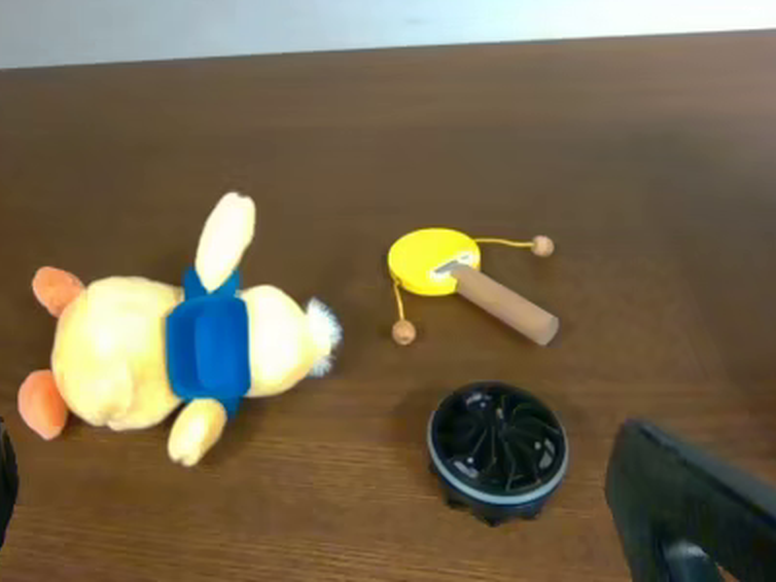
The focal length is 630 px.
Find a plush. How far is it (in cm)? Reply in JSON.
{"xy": [193, 347], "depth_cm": 26.1}
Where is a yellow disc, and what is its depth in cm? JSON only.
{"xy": [426, 248], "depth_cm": 34.8}
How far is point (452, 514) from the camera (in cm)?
24.3
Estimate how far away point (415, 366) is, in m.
0.301
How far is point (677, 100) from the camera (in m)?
0.468
